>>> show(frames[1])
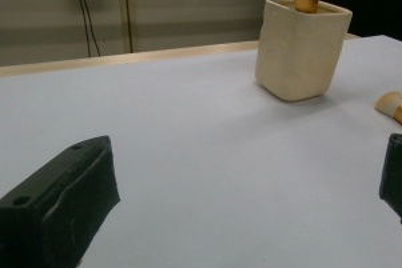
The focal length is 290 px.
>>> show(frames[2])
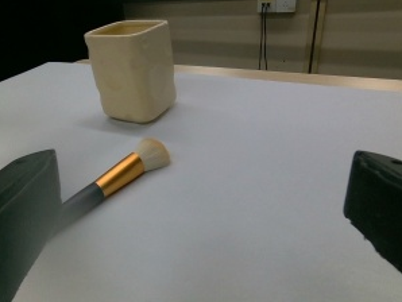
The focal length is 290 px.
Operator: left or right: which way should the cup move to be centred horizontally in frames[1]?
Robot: left
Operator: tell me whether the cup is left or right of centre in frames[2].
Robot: left
